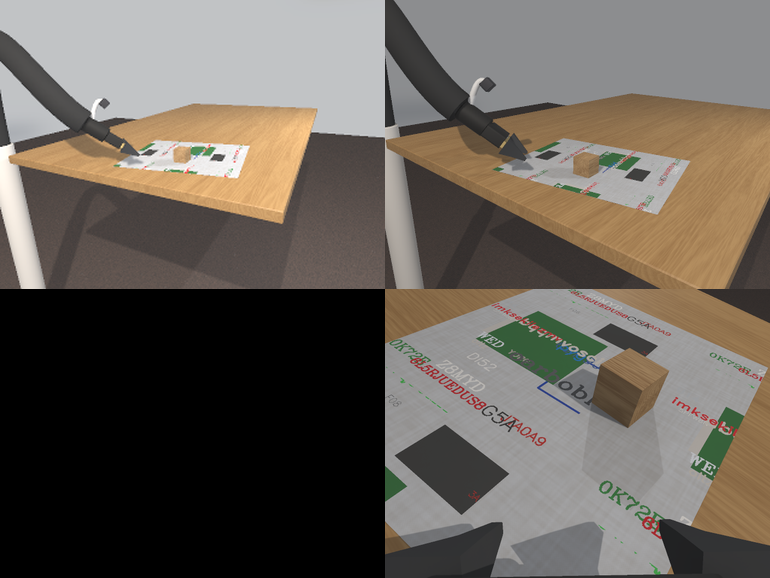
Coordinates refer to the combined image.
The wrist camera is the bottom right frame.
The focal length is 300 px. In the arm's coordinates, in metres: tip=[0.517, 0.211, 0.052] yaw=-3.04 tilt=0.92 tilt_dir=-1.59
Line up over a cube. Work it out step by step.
Cube: pixel (628, 386)
Where the gripper would land if it went straight down: (573, 547)
Error right in the picture ≈ 0.039 m
Error up in the picture ≈ 0.113 m
Picture right, in the arm's axes = (cos(yaw), sin(yaw)) = (cos(-3.04), sin(-3.04)) = (-0.995, -0.101)
Picture up, in the arm's axes = (-sin(yaw), cos(yaw)) = (0.101, -0.995)
Move = error right * picture right + error up * picture up = 0.039 * (-0.995, -0.101) + 0.113 * (0.101, -0.995) = (-0.027, -0.116) m
New position = tip + move = (0.517, 0.211) + (-0.027, -0.116) = (0.490, 0.095) m
Length of the move = sqrt((-0.027)^2 + (-0.116)^2) = 0.119 m
Lined up before the move (within 0.02 m)? 0.119 >= 0.02, so no
